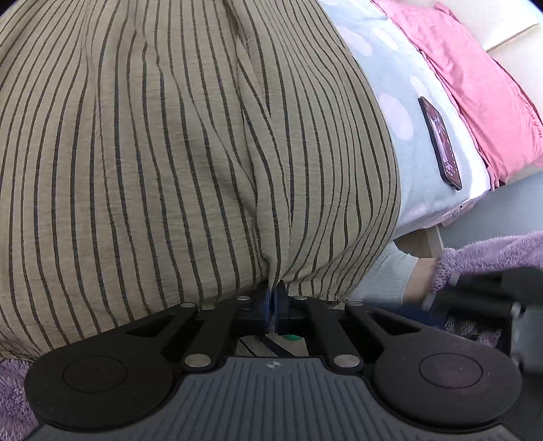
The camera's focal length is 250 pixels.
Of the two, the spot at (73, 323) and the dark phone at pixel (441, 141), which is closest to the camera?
Pretty sure it's the spot at (73, 323).
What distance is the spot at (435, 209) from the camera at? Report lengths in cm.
29.3 centimetres.
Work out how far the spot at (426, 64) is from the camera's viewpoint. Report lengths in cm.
Approximately 47.3 centimetres.
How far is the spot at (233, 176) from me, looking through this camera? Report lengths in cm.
Approximately 14.5 centimetres.
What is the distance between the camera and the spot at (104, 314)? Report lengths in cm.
Its depth is about 10.7 centimetres.
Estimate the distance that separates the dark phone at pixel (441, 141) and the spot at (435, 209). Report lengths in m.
My estimate is 0.115 metres.
